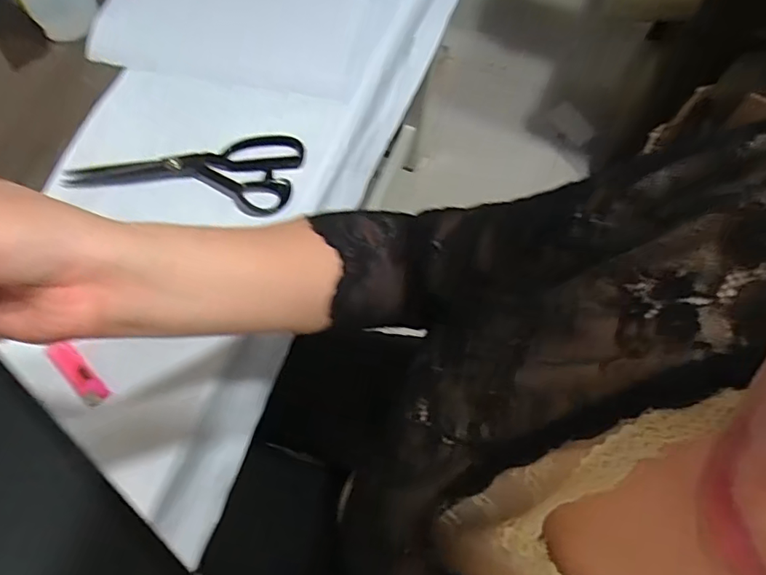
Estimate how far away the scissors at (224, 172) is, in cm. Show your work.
Opposite edges: (63, 186), (303, 145)
Physical size parallel to the image plane ≈ 25.5 cm
Size in pixels = sqrt((303 - 63)^2 + (186 - 145)^2) = 243 px
Focal length ≈ 530 px
Distance = focal length * physical size / size in pixels = 530 * 25.5 / 243 = 55.6 cm
